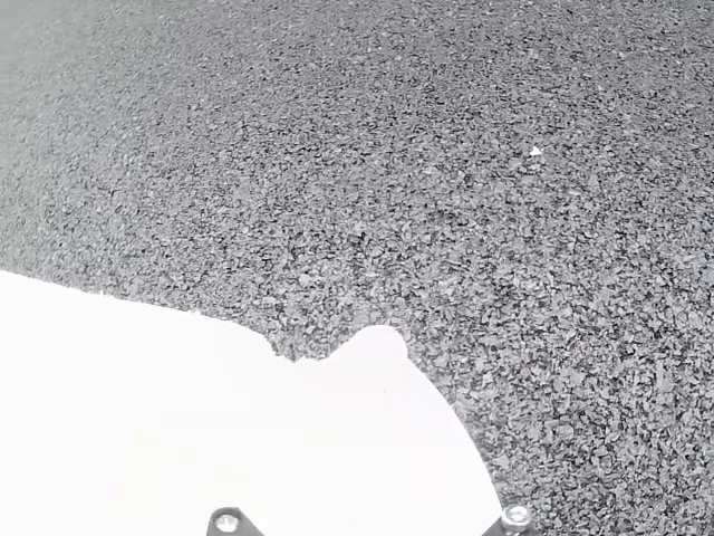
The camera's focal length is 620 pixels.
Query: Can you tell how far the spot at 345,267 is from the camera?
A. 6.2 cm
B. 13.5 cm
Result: B. 13.5 cm
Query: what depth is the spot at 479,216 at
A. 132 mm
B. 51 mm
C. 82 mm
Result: A. 132 mm
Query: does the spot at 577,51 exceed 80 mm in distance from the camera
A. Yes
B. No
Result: A. Yes
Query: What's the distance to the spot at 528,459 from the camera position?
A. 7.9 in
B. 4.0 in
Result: B. 4.0 in
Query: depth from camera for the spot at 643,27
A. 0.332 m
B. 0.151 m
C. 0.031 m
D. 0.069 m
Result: B. 0.151 m
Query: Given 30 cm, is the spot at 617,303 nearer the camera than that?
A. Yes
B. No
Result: A. Yes
